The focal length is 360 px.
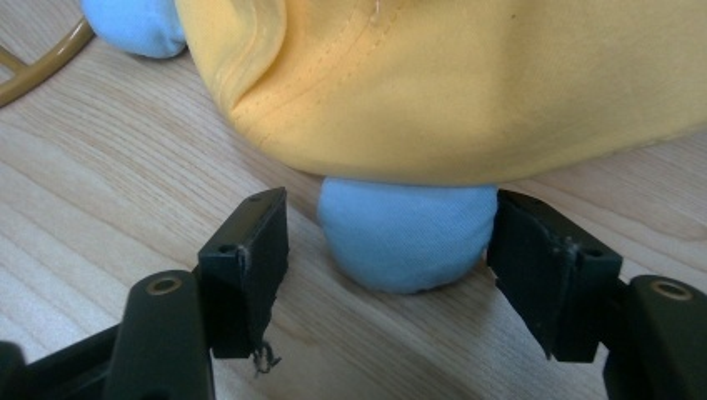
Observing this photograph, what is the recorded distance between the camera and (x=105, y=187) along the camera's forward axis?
0.380 ft

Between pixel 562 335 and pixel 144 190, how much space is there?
12.1 centimetres

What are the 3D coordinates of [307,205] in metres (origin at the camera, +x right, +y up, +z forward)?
(-0.014, -0.002, 0.116)

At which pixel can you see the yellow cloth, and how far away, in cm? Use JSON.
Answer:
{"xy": [467, 84], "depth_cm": 7.4}

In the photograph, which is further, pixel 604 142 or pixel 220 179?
pixel 220 179

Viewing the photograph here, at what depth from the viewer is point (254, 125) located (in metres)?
0.107

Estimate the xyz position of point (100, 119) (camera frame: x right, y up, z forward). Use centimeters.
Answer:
(-8.9, 2.8, 12.6)

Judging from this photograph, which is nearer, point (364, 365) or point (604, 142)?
point (604, 142)

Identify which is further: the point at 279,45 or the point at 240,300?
the point at 279,45

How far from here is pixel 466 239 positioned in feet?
0.292

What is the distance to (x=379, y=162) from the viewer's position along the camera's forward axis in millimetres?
89

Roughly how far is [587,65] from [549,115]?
0.034 feet

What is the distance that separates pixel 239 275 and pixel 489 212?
2.38 inches

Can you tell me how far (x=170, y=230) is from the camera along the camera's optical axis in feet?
0.364

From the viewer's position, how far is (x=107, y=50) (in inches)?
5.49

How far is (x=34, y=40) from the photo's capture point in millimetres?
140

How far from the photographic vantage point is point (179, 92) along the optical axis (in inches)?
5.20

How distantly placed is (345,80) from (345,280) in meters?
0.056
